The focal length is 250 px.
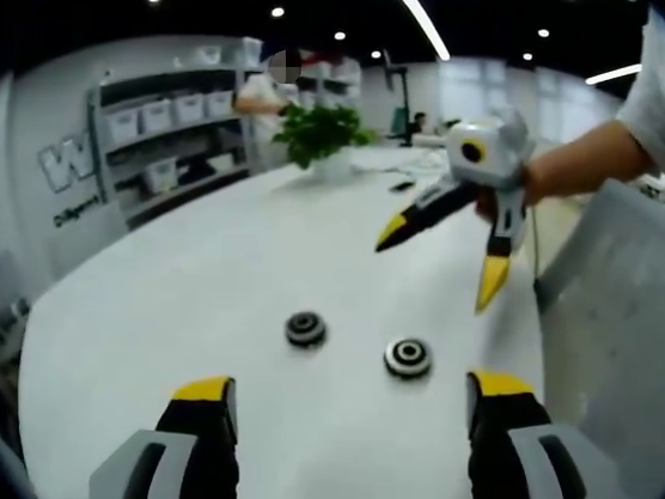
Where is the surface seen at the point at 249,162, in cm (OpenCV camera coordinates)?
(-86.3, -90.3, 242.4)

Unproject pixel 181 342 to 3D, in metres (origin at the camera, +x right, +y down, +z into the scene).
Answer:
(-0.190, 0.113, 0.261)

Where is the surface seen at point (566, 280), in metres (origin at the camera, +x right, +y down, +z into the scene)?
(0.304, 0.037, 0.225)

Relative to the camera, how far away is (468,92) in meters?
3.81

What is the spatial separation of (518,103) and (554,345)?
17.668ft

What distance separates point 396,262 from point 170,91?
2.81 meters

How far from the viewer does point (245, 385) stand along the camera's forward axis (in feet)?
0.68

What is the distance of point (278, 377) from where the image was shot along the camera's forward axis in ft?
0.70

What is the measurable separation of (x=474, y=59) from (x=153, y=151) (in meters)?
5.55

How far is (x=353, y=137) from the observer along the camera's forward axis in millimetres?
820

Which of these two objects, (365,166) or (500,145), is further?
(365,166)

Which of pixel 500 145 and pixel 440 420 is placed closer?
pixel 440 420

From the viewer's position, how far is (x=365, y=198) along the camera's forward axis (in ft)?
2.23

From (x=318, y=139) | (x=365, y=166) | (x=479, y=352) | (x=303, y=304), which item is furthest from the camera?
(x=365, y=166)

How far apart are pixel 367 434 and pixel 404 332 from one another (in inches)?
4.68

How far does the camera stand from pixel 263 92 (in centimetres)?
137.5

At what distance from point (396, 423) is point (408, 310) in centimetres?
13.7

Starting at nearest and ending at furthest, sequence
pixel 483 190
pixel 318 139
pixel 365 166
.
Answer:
1. pixel 483 190
2. pixel 318 139
3. pixel 365 166

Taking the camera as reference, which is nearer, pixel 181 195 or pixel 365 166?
pixel 365 166

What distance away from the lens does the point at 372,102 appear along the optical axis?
4.76 meters

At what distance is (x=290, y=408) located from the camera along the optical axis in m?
0.18

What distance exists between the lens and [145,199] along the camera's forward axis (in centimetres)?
195.3

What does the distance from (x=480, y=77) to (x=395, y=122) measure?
3.73 m
